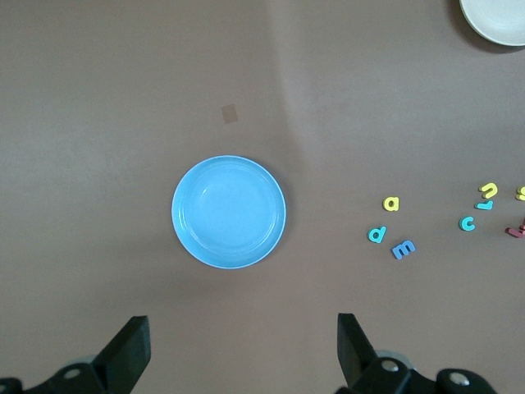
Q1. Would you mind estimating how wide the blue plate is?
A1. 0.200 meters.

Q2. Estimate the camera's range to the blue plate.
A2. 0.569 meters.

